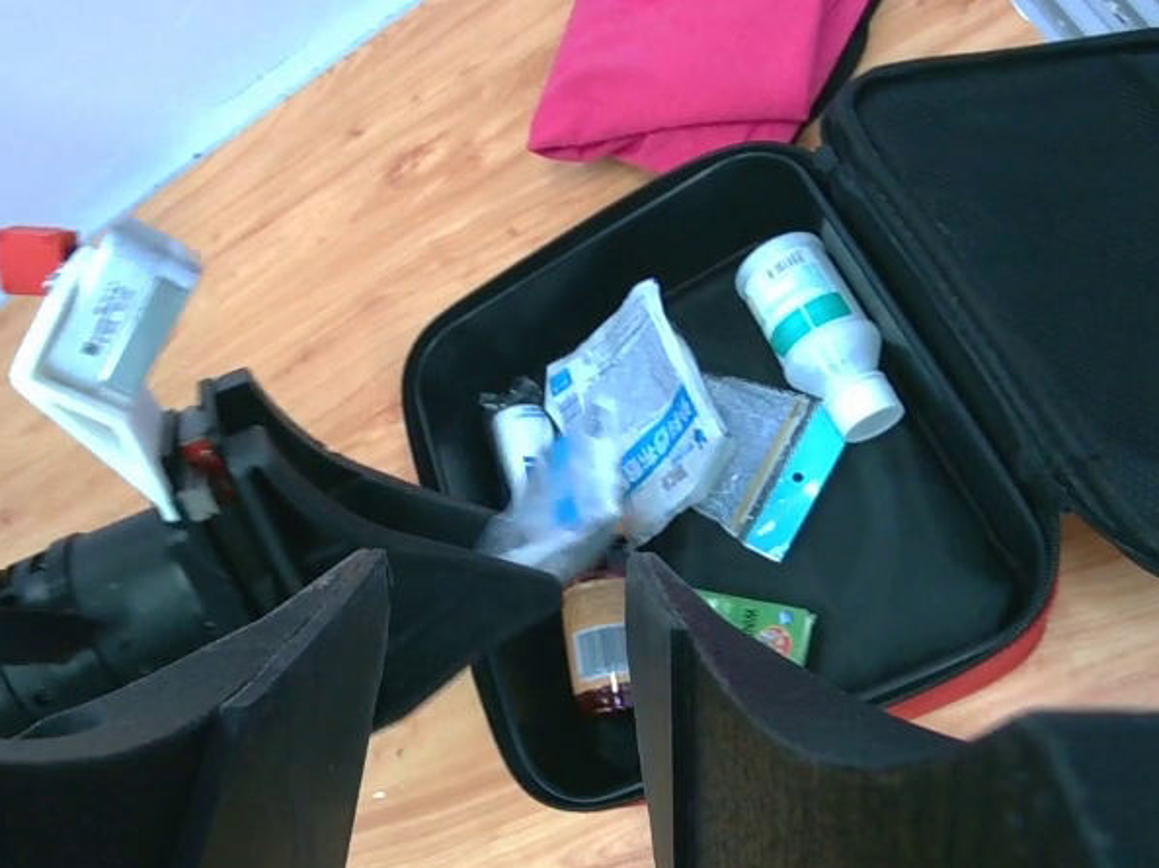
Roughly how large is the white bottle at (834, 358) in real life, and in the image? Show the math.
Actual size ≈ 10.5 cm
Endpoints: (769, 240), (877, 435)
Size in pixels = √((877 - 769)² + (435 - 240)²) = 223 px
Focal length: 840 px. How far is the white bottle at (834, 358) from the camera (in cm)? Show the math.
Depth = focal length × actual size / size in pixels = 840 × 10.5 / 223 = 39.6 cm
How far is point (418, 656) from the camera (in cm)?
26.4
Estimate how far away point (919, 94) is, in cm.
36.2
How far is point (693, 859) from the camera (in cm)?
8.6
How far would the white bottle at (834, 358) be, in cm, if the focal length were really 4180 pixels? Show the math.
Depth = focal length × actual size / size in pixels = 4180 × 10.5 / 223 = 196.8 cm
